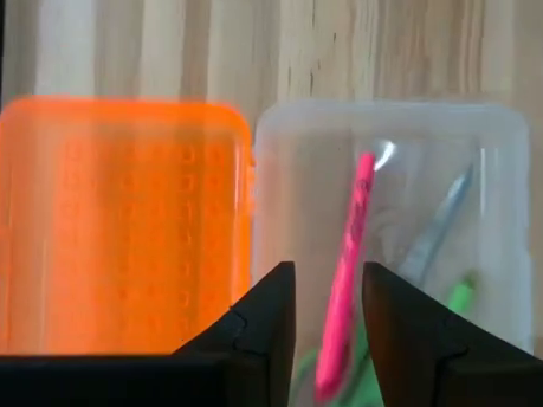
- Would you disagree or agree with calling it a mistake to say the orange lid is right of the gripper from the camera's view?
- Agree
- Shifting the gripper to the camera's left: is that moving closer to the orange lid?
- Yes
